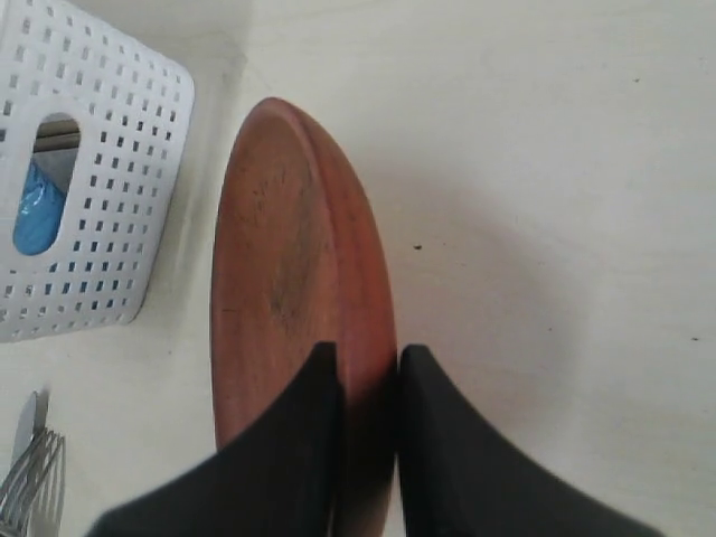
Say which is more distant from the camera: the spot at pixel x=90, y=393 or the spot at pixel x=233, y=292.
the spot at pixel x=90, y=393
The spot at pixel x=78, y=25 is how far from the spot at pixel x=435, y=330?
158 mm
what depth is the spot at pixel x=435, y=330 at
184 mm
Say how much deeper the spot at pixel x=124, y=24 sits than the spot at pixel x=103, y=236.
45 mm
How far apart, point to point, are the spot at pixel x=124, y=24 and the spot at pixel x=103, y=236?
113 mm
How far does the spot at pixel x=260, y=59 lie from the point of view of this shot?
226 mm
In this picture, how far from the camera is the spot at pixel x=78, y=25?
188 mm
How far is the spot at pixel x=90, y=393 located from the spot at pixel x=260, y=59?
175 mm
